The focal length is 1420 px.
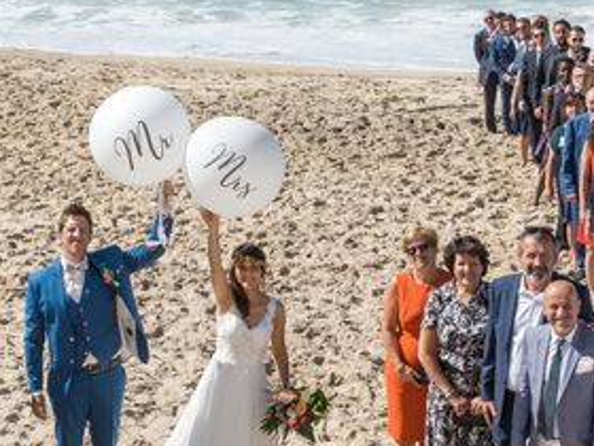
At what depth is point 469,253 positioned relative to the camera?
621cm

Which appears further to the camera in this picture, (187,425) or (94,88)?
(94,88)

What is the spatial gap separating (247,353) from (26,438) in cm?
200

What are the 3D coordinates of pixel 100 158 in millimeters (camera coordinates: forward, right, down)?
(6488, -904, -299)

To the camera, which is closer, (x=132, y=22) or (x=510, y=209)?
(x=510, y=209)

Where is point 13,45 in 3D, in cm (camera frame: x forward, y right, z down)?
(2250, -455, -285)

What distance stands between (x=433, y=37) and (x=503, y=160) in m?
10.2

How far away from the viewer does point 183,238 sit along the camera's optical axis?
11145 mm

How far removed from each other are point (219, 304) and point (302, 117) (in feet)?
30.3

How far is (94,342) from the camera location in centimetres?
626

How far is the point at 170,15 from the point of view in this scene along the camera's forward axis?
25681mm

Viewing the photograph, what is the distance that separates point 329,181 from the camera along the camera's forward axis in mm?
12813

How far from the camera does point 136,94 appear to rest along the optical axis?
643cm

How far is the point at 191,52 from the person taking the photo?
2202 cm

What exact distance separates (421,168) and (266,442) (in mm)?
7235

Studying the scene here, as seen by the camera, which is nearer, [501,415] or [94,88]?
[501,415]

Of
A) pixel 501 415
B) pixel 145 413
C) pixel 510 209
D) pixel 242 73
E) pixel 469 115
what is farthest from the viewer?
pixel 242 73

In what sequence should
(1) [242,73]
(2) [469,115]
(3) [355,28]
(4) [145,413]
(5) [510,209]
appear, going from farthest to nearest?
1. (3) [355,28]
2. (1) [242,73]
3. (2) [469,115]
4. (5) [510,209]
5. (4) [145,413]

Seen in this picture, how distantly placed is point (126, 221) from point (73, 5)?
15.8 metres

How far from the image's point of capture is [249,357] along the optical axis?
6.19 meters

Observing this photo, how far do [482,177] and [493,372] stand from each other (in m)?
7.05

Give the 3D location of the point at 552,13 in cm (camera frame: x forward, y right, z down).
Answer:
(2608, 458, -376)

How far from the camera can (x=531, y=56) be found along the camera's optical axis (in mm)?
13395
